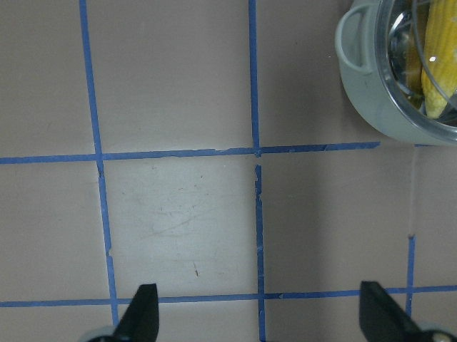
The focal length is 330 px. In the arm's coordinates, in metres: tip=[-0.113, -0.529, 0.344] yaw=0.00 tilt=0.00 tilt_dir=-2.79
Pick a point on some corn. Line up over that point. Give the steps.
Corn: at (440, 48)
Where the gripper would land: (240, 184)
Error right in the image ≈ 0.237 m
Error up in the image ≈ 0.173 m
Image right, in the arm's axes = (cos(yaw), sin(yaw)) = (cos(0.00), sin(0.00)) = (1.000, 0.000)
Image up, in the arm's axes = (-sin(yaw), cos(yaw)) = (0.000, 1.000)
Move = error right × image right + error up × image up = 0.237 × (1.000, 0.000) + 0.173 × (0.000, 1.000) = (0.237, 0.173) m
Goal = tip + move = (-0.113, -0.529) + (0.237, 0.173) = (0.124, -0.356) m
Distance to move = √(0.237² + 0.173²) = 0.293 m
Lined up before the move (within 0.02 m)? 0.293 ≥ 0.02, so no
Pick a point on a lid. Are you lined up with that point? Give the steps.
Lid: at (423, 26)
Where the gripper would land: (240, 184)
Error right in the image ≈ 0.231 m
Error up in the image ≈ 0.206 m
Image right, in the arm's axes = (cos(yaw), sin(yaw)) = (cos(0.00), sin(0.00)) = (1.000, 0.000)
Image up, in the arm's axes = (-sin(yaw), cos(yaw)) = (0.000, 1.000)
Move = error right × image right + error up × image up = 0.231 × (1.000, 0.000) + 0.206 × (0.000, 1.000) = (0.231, 0.206) m
Goal = tip + move = (-0.113, -0.529) + (0.231, 0.206) = (0.118, -0.323) m
Distance to move = √(0.231² + 0.206²) = 0.310 m
Lined up (within 0.02 m)? 0.310 ≥ 0.02, so no
